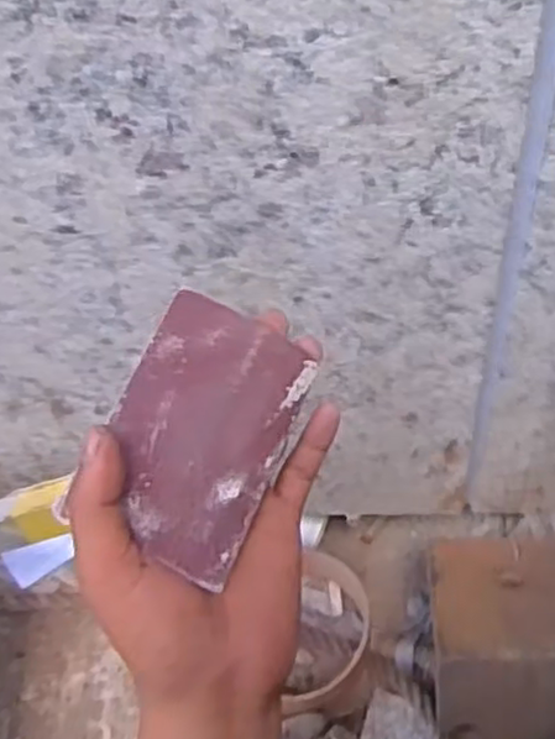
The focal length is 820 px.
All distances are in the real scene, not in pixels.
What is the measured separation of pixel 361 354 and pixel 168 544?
0.305 meters

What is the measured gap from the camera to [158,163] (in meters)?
0.473

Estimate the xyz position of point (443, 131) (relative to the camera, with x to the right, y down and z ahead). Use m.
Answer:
(0.091, -0.130, 0.437)

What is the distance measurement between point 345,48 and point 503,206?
0.471 feet

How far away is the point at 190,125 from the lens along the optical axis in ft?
1.475

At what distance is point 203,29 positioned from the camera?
15.73 inches

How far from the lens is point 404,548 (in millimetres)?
945

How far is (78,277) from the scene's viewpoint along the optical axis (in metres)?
0.568

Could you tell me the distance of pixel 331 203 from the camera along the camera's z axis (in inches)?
19.28

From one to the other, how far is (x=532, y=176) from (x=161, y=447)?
261 mm

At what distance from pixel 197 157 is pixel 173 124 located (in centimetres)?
2.4

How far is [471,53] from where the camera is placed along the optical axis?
0.394m

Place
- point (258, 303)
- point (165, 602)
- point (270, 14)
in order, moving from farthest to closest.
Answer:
1. point (258, 303)
2. point (270, 14)
3. point (165, 602)

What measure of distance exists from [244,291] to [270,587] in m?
0.248

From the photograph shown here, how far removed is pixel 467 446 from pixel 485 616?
0.495ft

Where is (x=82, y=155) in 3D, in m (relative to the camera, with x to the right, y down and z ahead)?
(-0.107, -0.121, 0.474)

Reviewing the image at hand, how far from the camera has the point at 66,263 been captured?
557 millimetres

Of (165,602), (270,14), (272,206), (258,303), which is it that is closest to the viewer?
(165,602)

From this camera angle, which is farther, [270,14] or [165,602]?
[270,14]

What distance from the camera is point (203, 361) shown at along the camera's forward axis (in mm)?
384

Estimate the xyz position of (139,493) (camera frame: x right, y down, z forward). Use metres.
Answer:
(-0.056, 0.051, 0.354)

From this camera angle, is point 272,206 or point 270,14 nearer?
point 270,14
